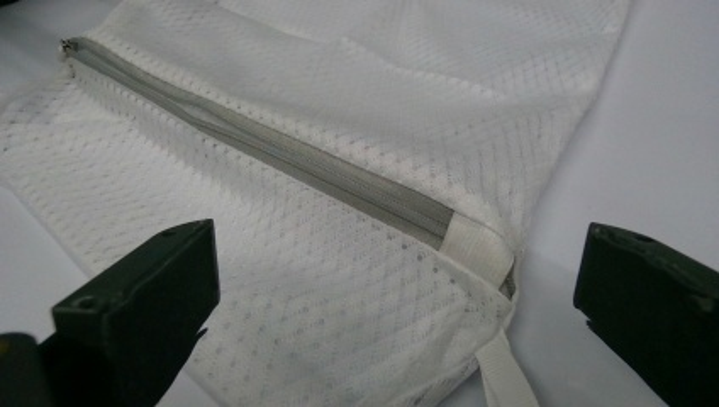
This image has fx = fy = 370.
Prompt: How far would I have to move to get from the spot at pixel (x=356, y=367) to the spot at pixel (x=27, y=117) in a straight line in centimetres? Answer in a sentence.
Response: Going straight from the spot at pixel (x=356, y=367) to the spot at pixel (x=27, y=117) covers 22.7 cm.

Prompt: From where the camera stands, is the spot at pixel (x=680, y=295) or the spot at pixel (x=401, y=268) closer? Answer in a sentence.
Response: In the depth comparison of the spot at pixel (x=680, y=295) and the spot at pixel (x=401, y=268), the closer one is the spot at pixel (x=680, y=295).

Prompt: Farther one, the spot at pixel (x=222, y=338) or the spot at pixel (x=168, y=78)? Answer in a sentence.
Response: From the camera's viewpoint, the farther of the spot at pixel (x=222, y=338) and the spot at pixel (x=168, y=78) is the spot at pixel (x=168, y=78).

Prompt: what is distance of the spot at pixel (x=217, y=141) to the camera
Use centimetres. Answer in a sentence.
Response: Measured from the camera, the spot at pixel (x=217, y=141) is 16.9 cm away.

Prompt: Work out how far the spot at pixel (x=27, y=117) is from the camera's viewpoint. Use centimetres. Answer in a sentence.
Response: Seen from the camera, the spot at pixel (x=27, y=117) lies at a depth of 20.4 cm.

Prompt: How far away from the viewer does the spot at pixel (x=356, y=367) sit in centimetres? Answer in a sentence.
Response: Relative to the camera, the spot at pixel (x=356, y=367) sits at a depth of 11.4 cm.

